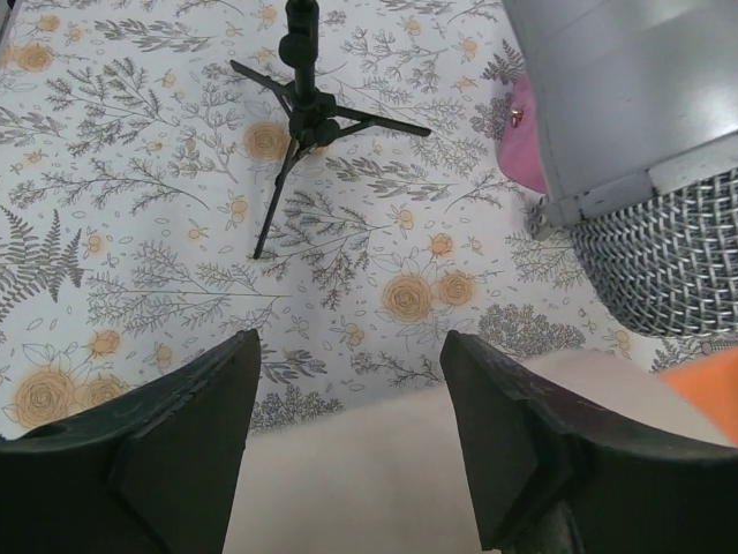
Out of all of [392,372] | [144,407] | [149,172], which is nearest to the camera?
[144,407]

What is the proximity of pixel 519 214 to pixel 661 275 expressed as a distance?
1.169ft

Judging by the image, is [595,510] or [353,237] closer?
[595,510]

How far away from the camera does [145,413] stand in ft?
0.268

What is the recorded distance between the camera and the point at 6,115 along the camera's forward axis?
0.412 m

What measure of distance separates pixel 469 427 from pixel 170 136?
15.29 inches

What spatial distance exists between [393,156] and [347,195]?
0.186 feet

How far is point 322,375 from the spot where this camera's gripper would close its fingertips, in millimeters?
234

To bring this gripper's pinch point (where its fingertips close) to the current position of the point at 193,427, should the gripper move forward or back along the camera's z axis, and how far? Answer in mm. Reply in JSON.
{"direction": "back", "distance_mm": 59}

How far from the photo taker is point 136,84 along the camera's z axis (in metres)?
0.433

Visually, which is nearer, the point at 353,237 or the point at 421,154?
the point at 353,237

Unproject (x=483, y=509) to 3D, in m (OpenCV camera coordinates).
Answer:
(0.026, 0.054, 0.114)

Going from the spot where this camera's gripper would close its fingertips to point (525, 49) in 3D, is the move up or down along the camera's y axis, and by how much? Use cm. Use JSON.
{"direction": "up", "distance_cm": 6.7}

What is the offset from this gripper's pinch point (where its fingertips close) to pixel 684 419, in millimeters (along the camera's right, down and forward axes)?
(106, 25, 9)

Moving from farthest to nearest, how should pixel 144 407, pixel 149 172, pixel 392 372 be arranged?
pixel 149 172 → pixel 392 372 → pixel 144 407

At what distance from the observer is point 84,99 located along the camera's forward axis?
42.4 centimetres

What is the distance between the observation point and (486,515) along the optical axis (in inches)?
4.37

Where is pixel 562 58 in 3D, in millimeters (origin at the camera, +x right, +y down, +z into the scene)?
(36, -40, 92)

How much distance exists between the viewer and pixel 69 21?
1.463ft

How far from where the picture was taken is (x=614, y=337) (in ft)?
1.334

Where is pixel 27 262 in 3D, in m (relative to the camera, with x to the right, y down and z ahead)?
(-0.267, -0.011, 0.377)

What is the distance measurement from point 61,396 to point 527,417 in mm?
370

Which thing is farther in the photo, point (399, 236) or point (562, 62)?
point (399, 236)

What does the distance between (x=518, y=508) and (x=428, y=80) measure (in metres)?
0.438

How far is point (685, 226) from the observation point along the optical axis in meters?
0.083

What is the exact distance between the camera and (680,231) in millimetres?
84
